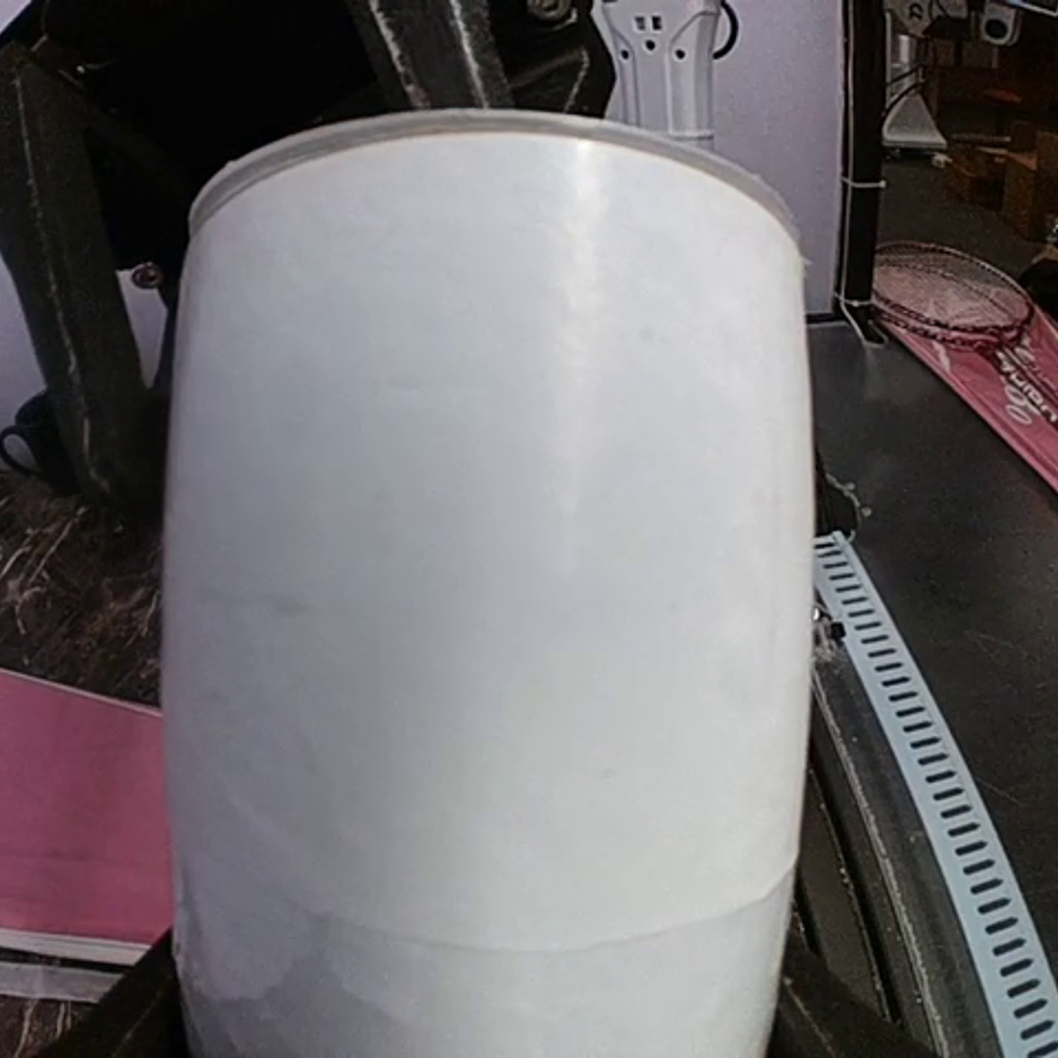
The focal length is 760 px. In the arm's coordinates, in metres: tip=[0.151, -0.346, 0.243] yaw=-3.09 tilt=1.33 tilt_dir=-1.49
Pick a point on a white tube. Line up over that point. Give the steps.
White tube: at (488, 574)
Going straight down, the gripper lands at: (471, 933)
Offset right in the picture ≈ 0.010 m
Offset up in the picture ≈ -0.008 m (measured in the arm's xy plane; from this camera angle, the point appears above the landing spot)
Picture right, in the arm's axes = (cos(yaw), sin(yaw)) = (cos(-3.09), sin(-3.09)) = (-0.999, -0.052)
Picture up, in the arm's axes = (-sin(yaw), cos(yaw)) = (0.052, -0.999)
Move = offset right × picture right + offset up × picture up = 0.010 × (-0.999, -0.052) + (-0.008) × (0.052, -0.999) = (-0.010, 0.007) m
Goal = tip + move = (0.151, -0.346) + (-0.010, 0.007) = (0.141, -0.339) m
Length of the move = √((-0.010)² + 0.007²) = 0.012 m
Lined up to begin with (within 0.02 m)? 0.012 < 0.02, so yes
